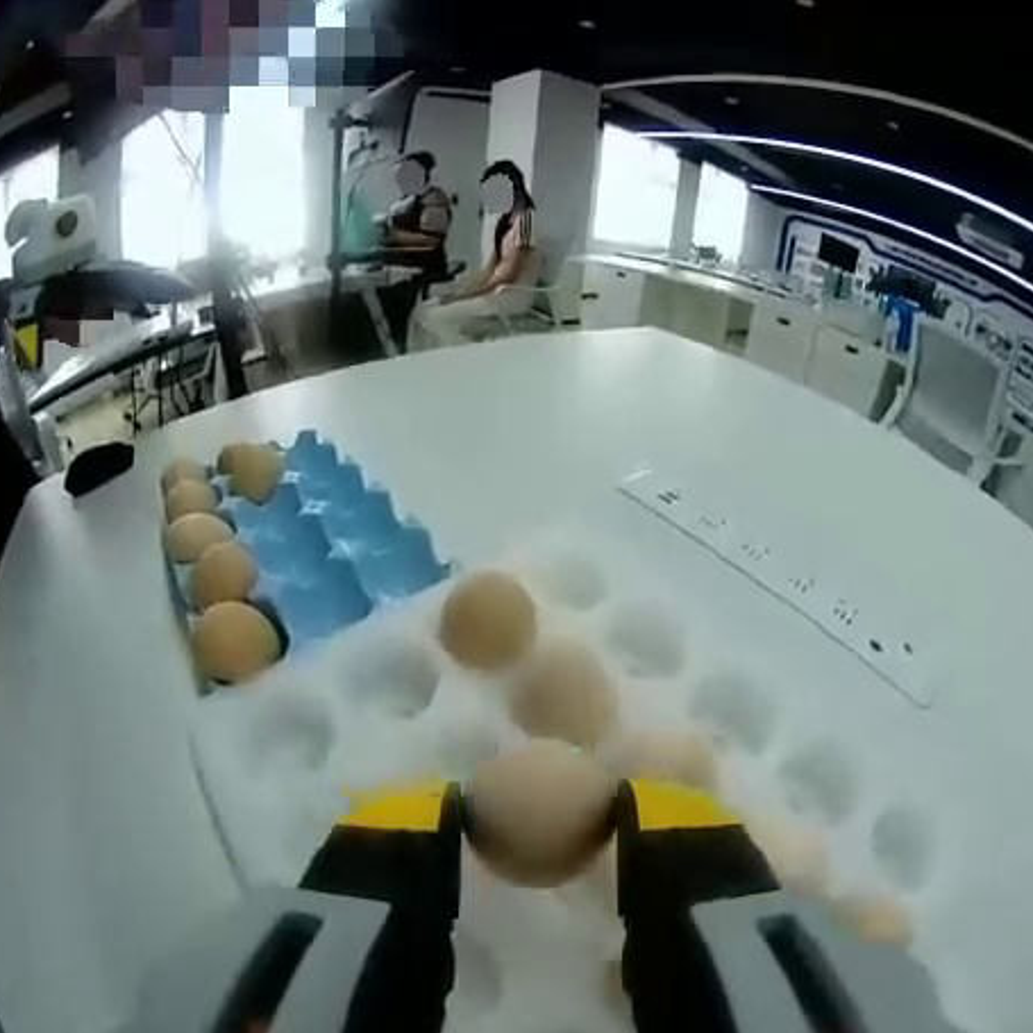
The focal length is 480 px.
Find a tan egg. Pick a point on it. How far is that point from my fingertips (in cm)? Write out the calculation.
Where the fingertips would meet: pixel (576, 750), depth: about 12.8 cm
Tan egg: pixel (489, 616), depth: about 19.6 cm
Ahead = object depth - fingertip depth = 19.6 - 12.8 = 6.8 cm
Right of the fingertips: about -3.1 cm
Down from the fingertips: about -3.0 cm
Total distance = sqrt(ahead^2 + right^2 + down^2) = sqrt(6.8^2 + (-3.1)^2 + (-3.0)^2) = 8.1 cm
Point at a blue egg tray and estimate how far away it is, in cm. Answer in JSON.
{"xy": [337, 555], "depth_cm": 23.7}
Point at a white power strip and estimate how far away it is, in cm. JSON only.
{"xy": [906, 661], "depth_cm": 24.5}
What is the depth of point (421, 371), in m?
0.588
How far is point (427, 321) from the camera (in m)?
1.815
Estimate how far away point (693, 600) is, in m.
0.282
